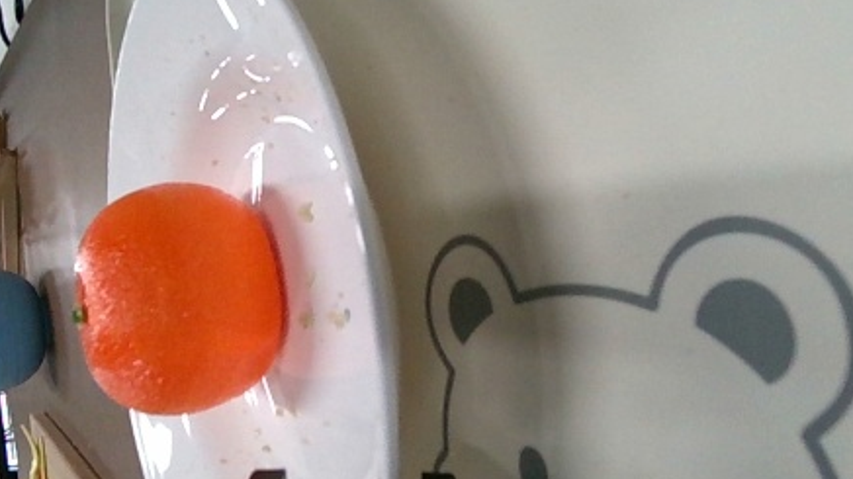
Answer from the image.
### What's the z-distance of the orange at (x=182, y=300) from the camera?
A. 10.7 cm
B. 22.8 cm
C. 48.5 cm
B

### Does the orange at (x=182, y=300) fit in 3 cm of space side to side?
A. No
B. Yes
A

